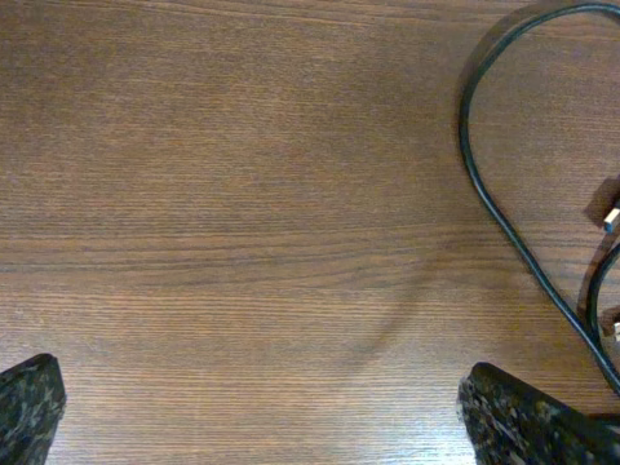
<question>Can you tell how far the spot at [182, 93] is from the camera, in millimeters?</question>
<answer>259 millimeters.</answer>
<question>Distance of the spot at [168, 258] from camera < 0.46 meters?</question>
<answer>Yes.</answer>
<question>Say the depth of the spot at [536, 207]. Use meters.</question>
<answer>0.293 meters.</answer>
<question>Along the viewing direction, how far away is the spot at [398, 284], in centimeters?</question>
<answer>27.6 centimeters.</answer>
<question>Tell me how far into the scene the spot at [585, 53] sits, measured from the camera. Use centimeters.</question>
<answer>30.2 centimeters.</answer>
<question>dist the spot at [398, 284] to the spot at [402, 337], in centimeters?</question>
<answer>3.4 centimeters.</answer>
